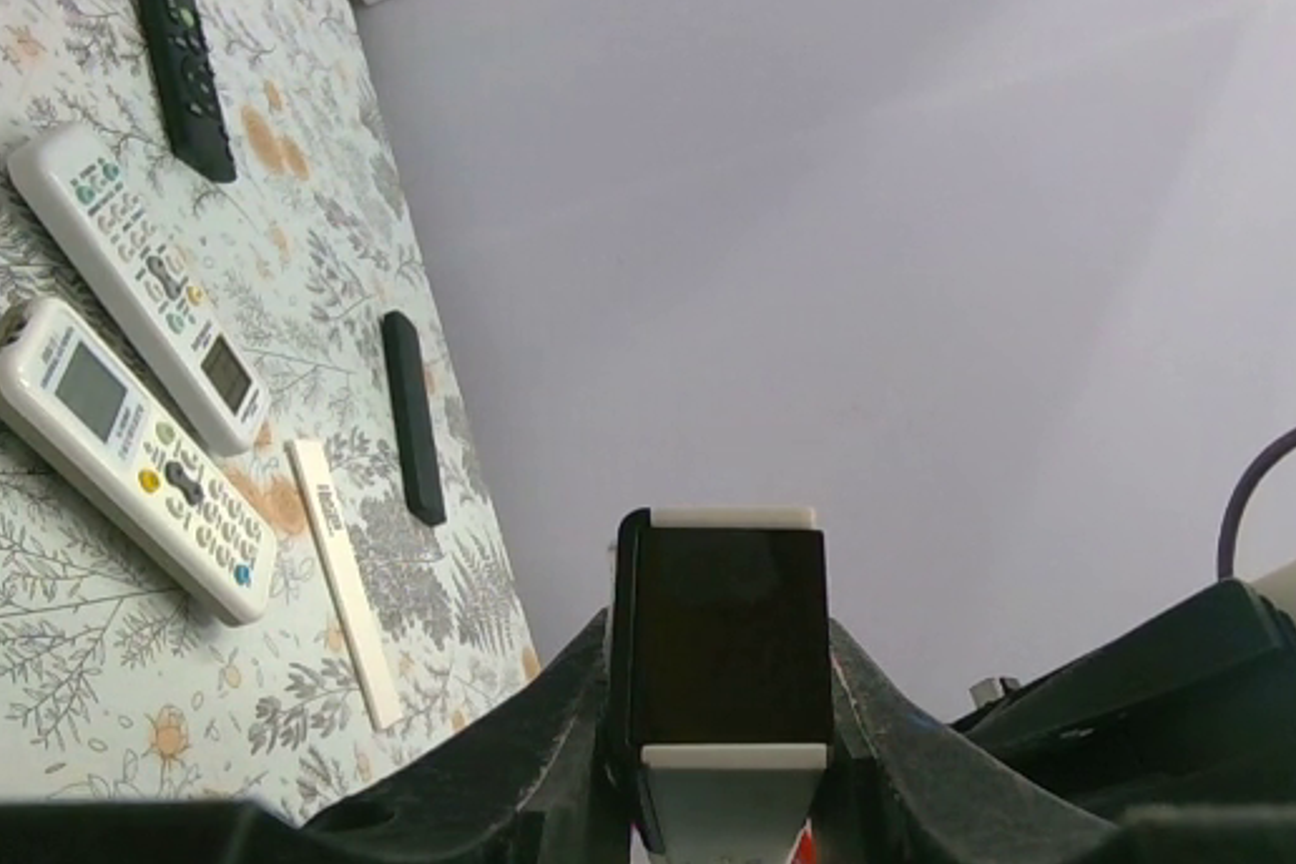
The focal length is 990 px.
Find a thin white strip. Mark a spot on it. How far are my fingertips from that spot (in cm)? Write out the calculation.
Where the fingertips would meet: pixel (722, 635), depth ≈ 14.9 cm
Thin white strip: pixel (362, 634), depth ≈ 50.1 cm
Forward = object depth - fingertip depth = 50.1 - 14.9 = 35.2 cm
Right of the fingertips ≈ -18.6 cm
Down from the fingertips ≈ 4.2 cm
Total distance = √(forward² + right² + down²) = √(35.2² + (-18.6)² + 4.2²) = 40.0 cm
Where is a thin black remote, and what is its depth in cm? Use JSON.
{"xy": [403, 345], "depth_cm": 67.0}
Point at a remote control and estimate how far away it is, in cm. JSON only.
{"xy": [56, 383], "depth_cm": 30.3}
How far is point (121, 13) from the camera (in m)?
0.453
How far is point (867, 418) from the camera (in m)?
0.826
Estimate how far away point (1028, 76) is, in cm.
82.8
